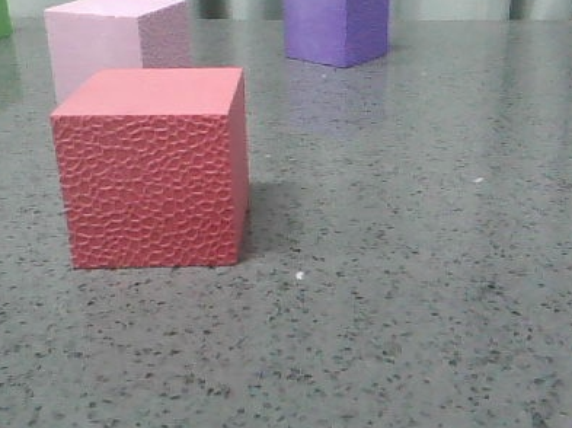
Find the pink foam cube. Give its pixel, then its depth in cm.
(106, 32), 41.0 cm
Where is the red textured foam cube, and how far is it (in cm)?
(155, 162), 25.0 cm
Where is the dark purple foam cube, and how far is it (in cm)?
(341, 21), 51.8 cm
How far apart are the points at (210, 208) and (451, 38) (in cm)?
50.2
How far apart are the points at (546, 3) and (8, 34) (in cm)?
49.4
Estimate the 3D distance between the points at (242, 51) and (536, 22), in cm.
29.5
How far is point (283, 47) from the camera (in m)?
0.555
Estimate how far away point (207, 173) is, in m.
0.253
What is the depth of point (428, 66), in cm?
73.5
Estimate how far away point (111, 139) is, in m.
0.246
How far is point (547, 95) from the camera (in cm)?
72.0
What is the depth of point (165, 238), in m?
0.261
